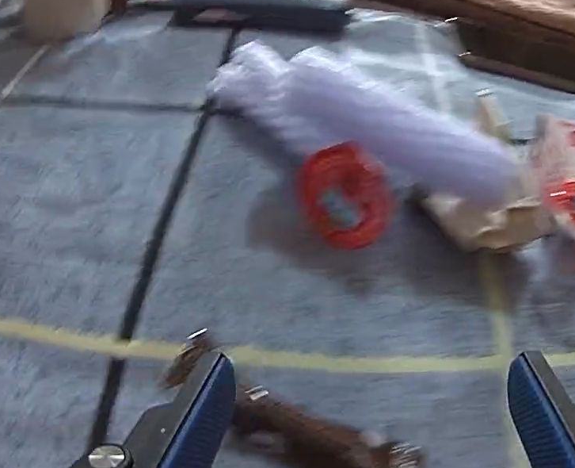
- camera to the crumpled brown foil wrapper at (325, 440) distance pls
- 15.2 cm
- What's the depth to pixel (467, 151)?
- 19.6 cm
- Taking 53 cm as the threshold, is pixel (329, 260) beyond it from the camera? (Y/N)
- N
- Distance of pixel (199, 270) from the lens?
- 20.7 cm
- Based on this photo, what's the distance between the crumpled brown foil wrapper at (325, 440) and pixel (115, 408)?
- 7.6 cm
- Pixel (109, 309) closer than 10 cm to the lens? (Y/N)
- N
